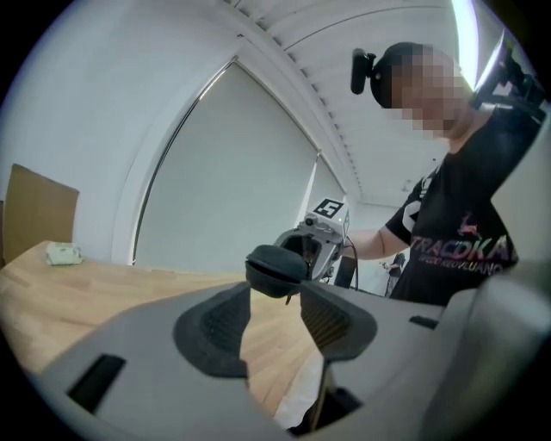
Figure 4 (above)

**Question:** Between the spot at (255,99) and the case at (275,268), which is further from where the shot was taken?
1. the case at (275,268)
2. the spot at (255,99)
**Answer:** 2

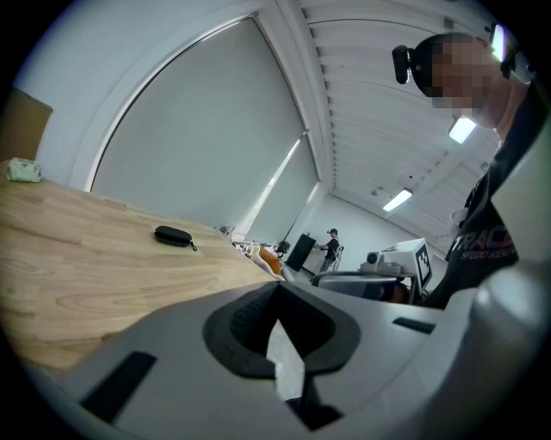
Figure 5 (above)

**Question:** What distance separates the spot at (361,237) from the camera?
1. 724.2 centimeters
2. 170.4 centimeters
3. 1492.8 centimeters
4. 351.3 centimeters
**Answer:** 4

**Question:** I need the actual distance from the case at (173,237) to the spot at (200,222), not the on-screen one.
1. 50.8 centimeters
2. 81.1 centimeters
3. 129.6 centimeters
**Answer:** 2

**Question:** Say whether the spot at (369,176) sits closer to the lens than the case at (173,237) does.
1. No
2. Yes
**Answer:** 1

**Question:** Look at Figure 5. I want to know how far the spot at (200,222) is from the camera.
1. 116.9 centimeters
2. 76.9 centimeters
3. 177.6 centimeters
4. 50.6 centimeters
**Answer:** 1

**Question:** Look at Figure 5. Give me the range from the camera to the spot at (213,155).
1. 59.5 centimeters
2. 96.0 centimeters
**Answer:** 2

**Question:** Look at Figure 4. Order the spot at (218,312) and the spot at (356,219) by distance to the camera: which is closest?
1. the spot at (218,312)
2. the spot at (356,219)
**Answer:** 1

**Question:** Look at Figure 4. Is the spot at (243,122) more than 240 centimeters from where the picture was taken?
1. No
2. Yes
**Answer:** 1

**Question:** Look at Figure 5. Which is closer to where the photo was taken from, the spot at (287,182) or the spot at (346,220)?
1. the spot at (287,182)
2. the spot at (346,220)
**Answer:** 1

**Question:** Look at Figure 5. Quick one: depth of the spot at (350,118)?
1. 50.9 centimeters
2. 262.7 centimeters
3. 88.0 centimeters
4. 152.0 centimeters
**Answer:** 4

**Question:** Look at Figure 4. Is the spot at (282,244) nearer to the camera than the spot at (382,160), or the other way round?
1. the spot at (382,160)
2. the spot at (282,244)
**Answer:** 2

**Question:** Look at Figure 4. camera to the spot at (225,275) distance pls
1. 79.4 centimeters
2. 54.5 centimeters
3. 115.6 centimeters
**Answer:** 1

